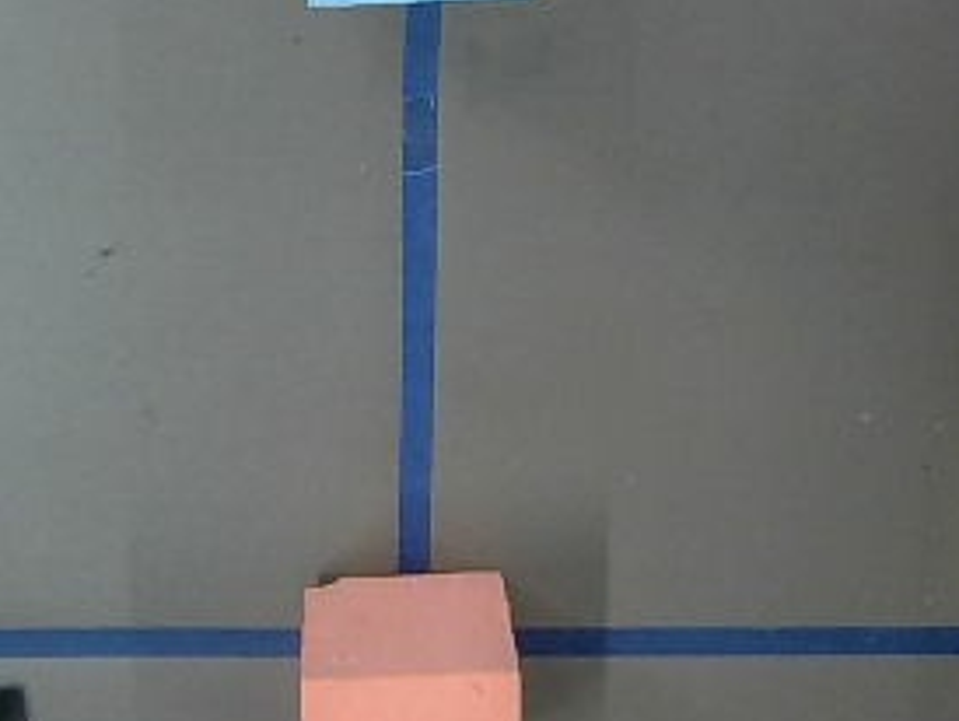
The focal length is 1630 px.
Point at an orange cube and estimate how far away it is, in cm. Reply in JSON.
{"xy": [407, 656], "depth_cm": 46.5}
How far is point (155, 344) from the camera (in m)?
0.492
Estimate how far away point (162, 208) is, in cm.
48.2
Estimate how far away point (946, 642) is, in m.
0.519
